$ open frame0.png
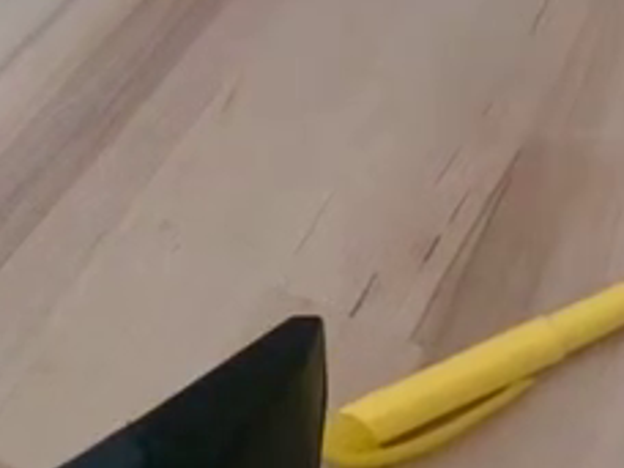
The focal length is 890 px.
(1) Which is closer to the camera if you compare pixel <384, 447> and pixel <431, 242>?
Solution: Pixel <384, 447>
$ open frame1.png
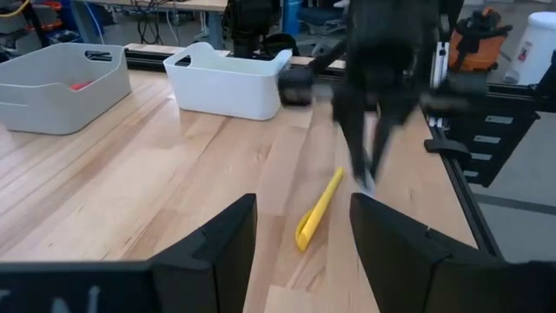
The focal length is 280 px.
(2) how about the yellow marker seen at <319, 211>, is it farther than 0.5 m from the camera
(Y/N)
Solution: N
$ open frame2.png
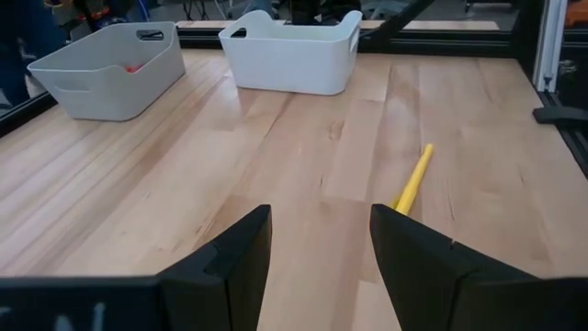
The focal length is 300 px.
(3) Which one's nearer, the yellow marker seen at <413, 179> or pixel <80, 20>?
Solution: The yellow marker seen at <413, 179>
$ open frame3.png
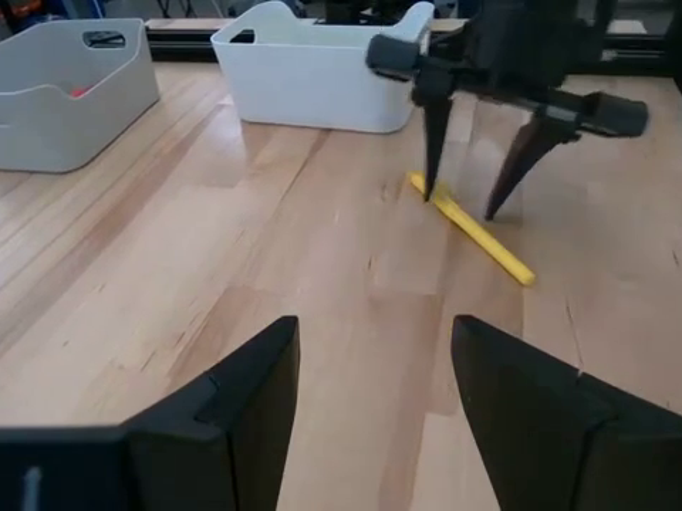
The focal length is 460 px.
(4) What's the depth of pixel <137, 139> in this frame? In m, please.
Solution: 0.475 m
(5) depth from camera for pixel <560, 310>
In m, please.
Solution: 0.273 m
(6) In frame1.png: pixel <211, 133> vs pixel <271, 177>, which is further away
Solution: Pixel <211, 133>
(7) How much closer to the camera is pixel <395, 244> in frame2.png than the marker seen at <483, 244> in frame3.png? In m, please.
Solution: 0.228 m
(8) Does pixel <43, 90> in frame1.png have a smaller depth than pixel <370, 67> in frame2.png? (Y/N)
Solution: Y
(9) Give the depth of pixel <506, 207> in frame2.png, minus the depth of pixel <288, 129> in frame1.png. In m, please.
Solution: -0.186 m
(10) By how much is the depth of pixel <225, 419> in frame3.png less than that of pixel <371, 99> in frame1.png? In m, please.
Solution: 0.183 m
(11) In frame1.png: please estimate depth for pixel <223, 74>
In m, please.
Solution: 0.431 m
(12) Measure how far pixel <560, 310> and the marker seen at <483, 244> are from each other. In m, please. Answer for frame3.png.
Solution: 0.066 m
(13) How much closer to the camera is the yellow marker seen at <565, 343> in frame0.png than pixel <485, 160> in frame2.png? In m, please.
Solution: 0.108 m
